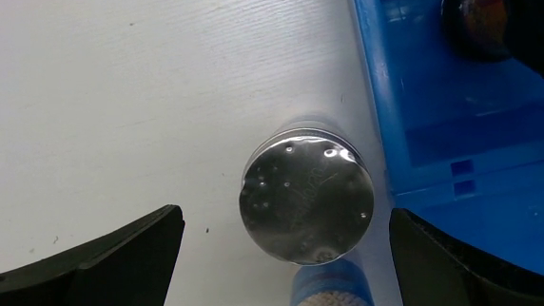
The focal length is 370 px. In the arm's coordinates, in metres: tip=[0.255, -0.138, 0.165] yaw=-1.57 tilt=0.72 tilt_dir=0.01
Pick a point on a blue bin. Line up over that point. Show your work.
Blue bin: at (489, 161)
Going straight down, the gripper lands at: (284, 211)
Gap right in the picture ≈ 0.100 m
Gap up in the picture ≈ 0.017 m
Picture right, in the arm's axes = (cos(yaw), sin(yaw)) = (cos(-1.57), sin(-1.57)) = (0.001, -1.000)
Picture up, in the arm's axes = (-sin(yaw), cos(yaw)) = (1.000, 0.001)
Move = gap right × picture right + gap up × picture up = 0.100 × (0.001, -1.000) + 0.017 × (1.000, 0.001) = (0.017, -0.100) m
Target = tip + move = (0.255, -0.138) + (0.017, -0.100) = (0.272, -0.238) m
Length of the move = √(0.017² + (-0.100)²) = 0.101 m
Lined up before moving (within 0.02 m)? 0.101 ≥ 0.02, so no
